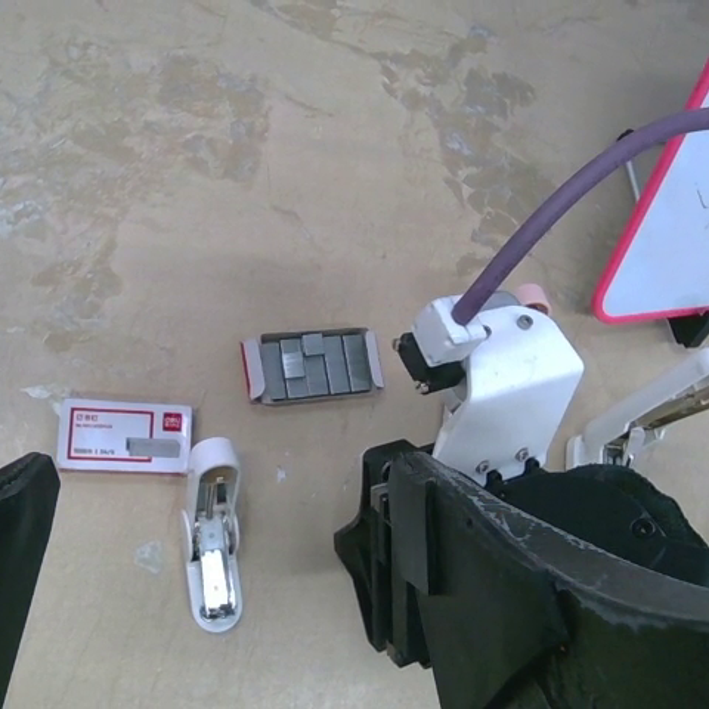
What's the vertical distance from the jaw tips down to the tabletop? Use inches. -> Approx. 8.3 in
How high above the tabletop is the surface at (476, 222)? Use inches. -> Approx. 0.0 in
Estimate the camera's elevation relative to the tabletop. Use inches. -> Approx. 14.0 in
